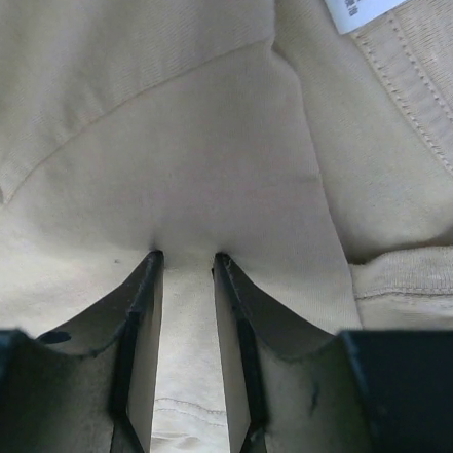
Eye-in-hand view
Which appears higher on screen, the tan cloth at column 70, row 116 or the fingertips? the tan cloth at column 70, row 116
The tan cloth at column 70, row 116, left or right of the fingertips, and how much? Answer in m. left: 0.038 m
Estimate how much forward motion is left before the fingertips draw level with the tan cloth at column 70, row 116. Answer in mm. 27 mm
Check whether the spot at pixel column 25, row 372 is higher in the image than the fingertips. no
